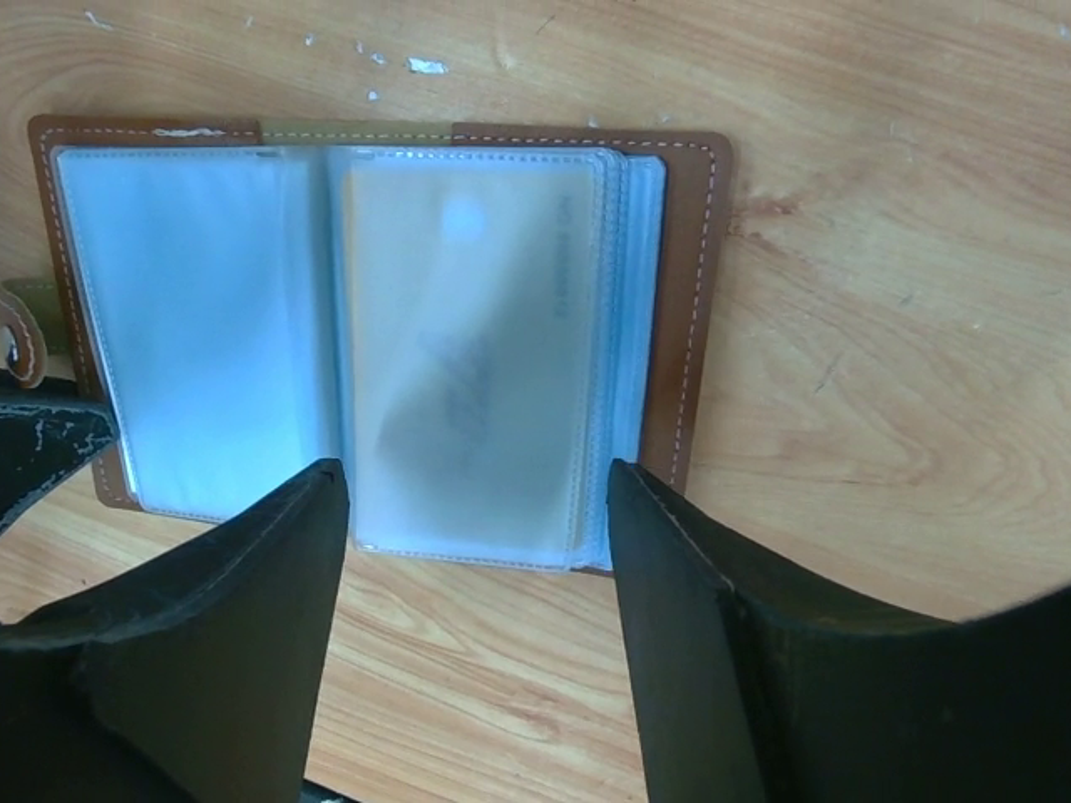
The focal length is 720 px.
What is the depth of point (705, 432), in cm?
16.4
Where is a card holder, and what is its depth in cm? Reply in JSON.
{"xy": [382, 301], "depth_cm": 15.5}
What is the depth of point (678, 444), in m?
0.17
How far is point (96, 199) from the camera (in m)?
0.16
